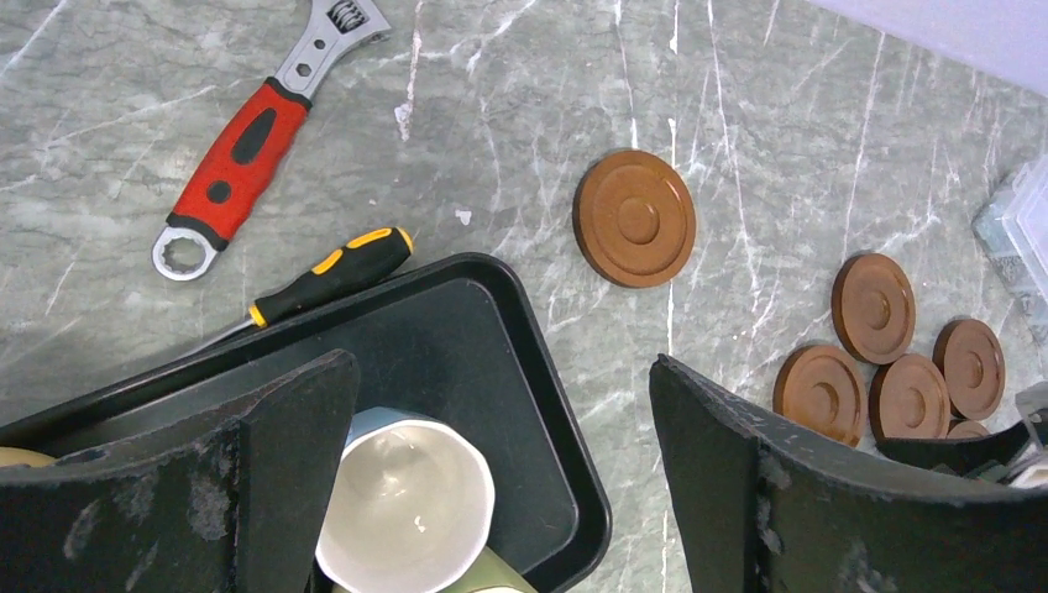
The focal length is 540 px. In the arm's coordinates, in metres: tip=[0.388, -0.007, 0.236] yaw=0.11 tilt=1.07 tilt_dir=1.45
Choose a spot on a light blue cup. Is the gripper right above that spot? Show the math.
Light blue cup: at (405, 528)
Spot straight below the gripper: (385, 368)
Offset right in the image ≈ 0.005 m
Offset up in the image ≈ -0.086 m
Image right, in the arm's axes = (cos(yaw), sin(yaw)) = (cos(0.11), sin(0.11)) = (0.994, 0.110)
Image up, in the arm's axes = (-sin(yaw), cos(yaw)) = (-0.110, 0.994)
Move = offset right × image right + offset up × image up = 0.005 × (0.994, 0.110) + (-0.086) × (-0.110, 0.994) = (0.014, -0.085) m
Target = tip + move = (0.388, -0.007) + (0.014, -0.085) = (0.402, -0.092) m
Distance to move = √(0.014² + (-0.085)²) = 0.086 m
Lined up (within 0.02 m)? 0.086 ≥ 0.02, so no
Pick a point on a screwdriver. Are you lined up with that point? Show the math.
Screwdriver: at (365, 260)
Spot straight below the gripper: (385, 368)
Offset right in the image ≈ -0.020 m
Offset up in the image ≈ 0.065 m
Image right, in the arm's axes = (cos(yaw), sin(yaw)) = (cos(0.11), sin(0.11)) = (0.994, 0.110)
Image up, in the arm's axes = (-sin(yaw), cos(yaw)) = (-0.110, 0.994)
Move = offset right × image right + offset up × image up = -0.020 × (0.994, 0.110) + 0.065 × (-0.110, 0.994) = (-0.027, 0.062) m
Target = tip + move = (0.388, -0.007) + (-0.027, 0.062) = (0.361, 0.055) m
Distance to move = √((-0.027)² + 0.062²) = 0.068 m
Lined up (within 0.02 m)? 0.068 ≥ 0.02, so no
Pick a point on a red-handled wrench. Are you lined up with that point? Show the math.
Red-handled wrench: at (230, 179)
Spot straight below the gripper: (385, 368)
Offset right in the image ≈ -0.098 m
Offset up in the image ≈ 0.108 m
Image right, in the arm's axes = (cos(yaw), sin(yaw)) = (cos(0.11), sin(0.11)) = (0.994, 0.110)
Image up, in the arm's axes = (-sin(yaw), cos(yaw)) = (-0.110, 0.994)
Move = offset right × image right + offset up × image up = -0.098 × (0.994, 0.110) + 0.108 × (-0.110, 0.994) = (-0.109, 0.097) m
Target = tip + move = (0.388, -0.007) + (-0.109, 0.097) = (0.279, 0.090) m
Distance to move = √((-0.109)² + 0.097²) = 0.146 m
Lined up (within 0.02 m)? 0.146 ≥ 0.02, so no
